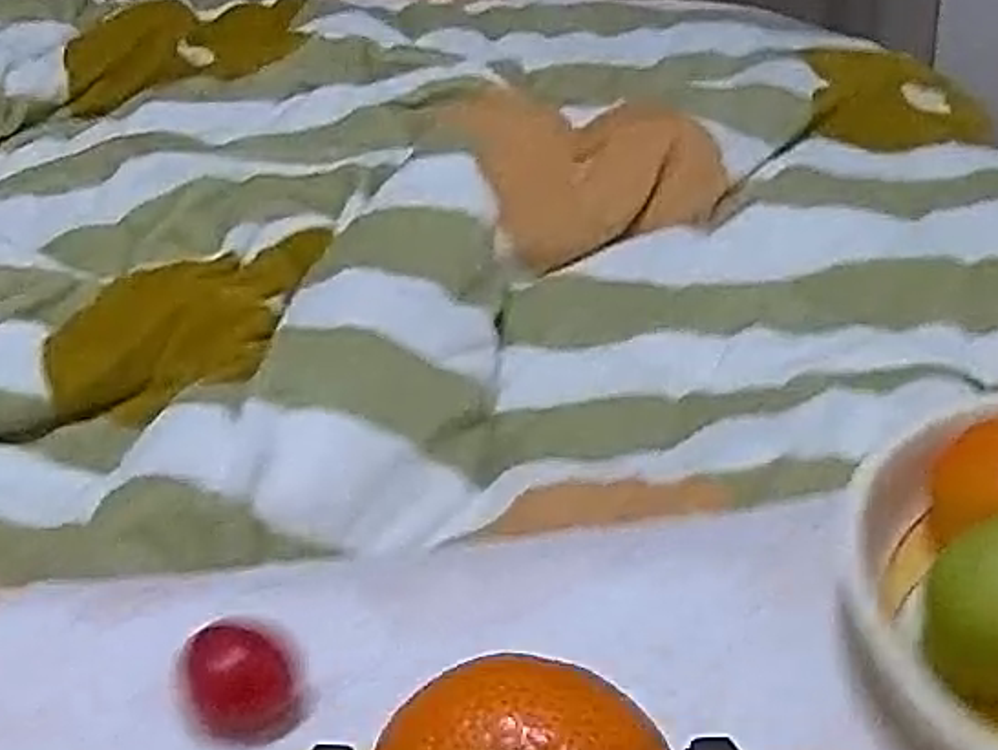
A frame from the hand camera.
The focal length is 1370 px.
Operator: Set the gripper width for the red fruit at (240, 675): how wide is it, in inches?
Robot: Approx. 1.2 inches.
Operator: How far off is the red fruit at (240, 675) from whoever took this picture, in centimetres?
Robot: Approx. 35.9 centimetres.
